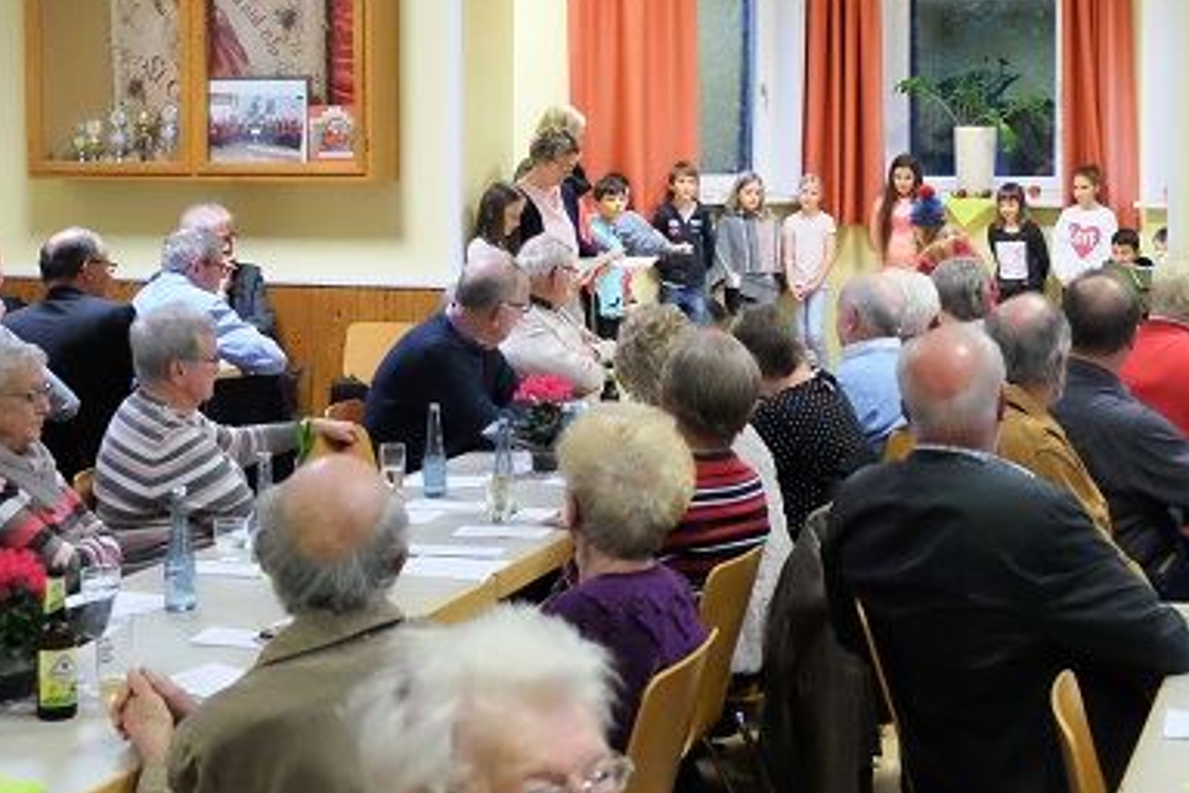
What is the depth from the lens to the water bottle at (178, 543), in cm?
463.3
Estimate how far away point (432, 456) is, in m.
6.051
